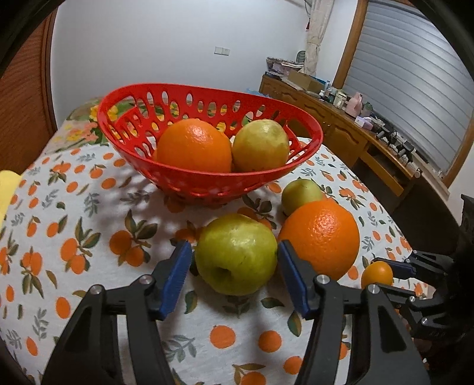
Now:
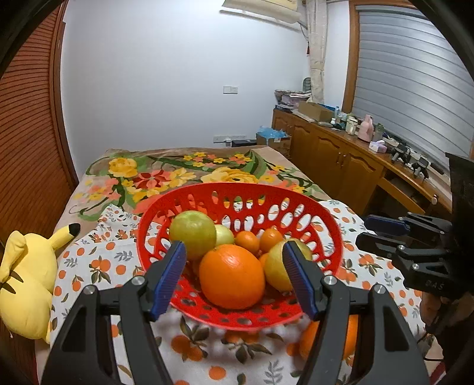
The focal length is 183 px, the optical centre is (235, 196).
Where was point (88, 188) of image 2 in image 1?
[67, 131]
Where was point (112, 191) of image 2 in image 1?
[90, 133]
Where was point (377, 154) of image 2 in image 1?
[362, 128]
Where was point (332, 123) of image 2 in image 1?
[321, 95]
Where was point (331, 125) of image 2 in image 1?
[319, 96]
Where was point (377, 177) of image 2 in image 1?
[360, 150]
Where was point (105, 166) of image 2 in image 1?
[86, 112]
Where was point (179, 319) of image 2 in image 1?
[125, 212]
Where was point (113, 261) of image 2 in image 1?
[74, 162]
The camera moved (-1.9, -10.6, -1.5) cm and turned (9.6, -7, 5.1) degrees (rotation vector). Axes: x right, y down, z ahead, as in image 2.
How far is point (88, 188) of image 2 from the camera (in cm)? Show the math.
Match in image 1: (67, 131)
Lens distortion: too large to triangulate
Depth by eye ≈ 76.7 cm
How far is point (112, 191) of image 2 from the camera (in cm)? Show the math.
Match in image 1: (90, 133)
Lens distortion: too large to triangulate
Depth by eye ≈ 79.8 cm
